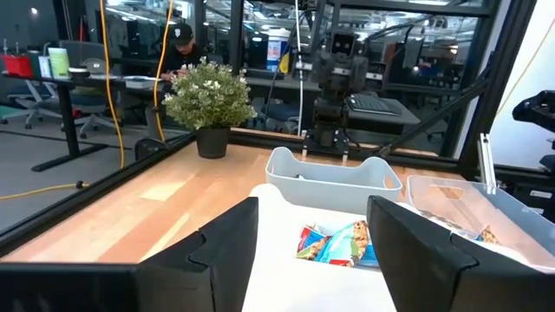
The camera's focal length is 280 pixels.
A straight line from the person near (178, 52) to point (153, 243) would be 2.6 metres long.
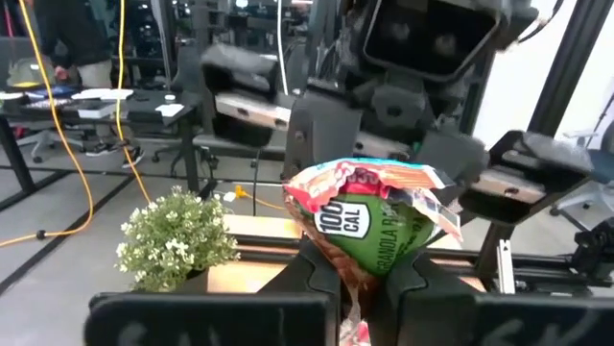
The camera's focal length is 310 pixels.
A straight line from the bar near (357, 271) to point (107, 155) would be 4.0 metres long.
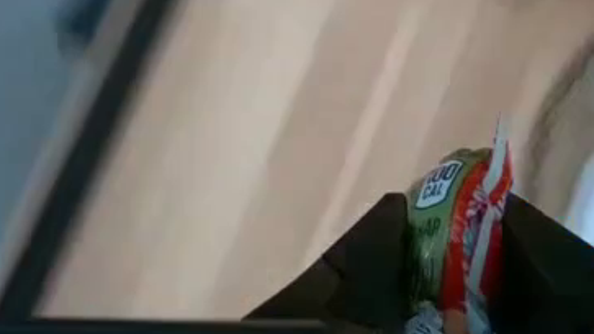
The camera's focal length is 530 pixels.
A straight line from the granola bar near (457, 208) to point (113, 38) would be 0.3 metres long.
